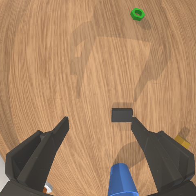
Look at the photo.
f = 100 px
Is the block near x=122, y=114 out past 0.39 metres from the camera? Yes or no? no
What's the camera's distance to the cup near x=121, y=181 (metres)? 0.159 metres
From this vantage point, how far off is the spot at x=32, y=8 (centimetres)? 16.6 centimetres
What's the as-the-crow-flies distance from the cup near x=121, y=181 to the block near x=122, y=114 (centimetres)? 14.3 centimetres
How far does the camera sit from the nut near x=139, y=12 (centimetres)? 15.3 centimetres
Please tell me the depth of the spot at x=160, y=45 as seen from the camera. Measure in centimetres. 16.9 centimetres
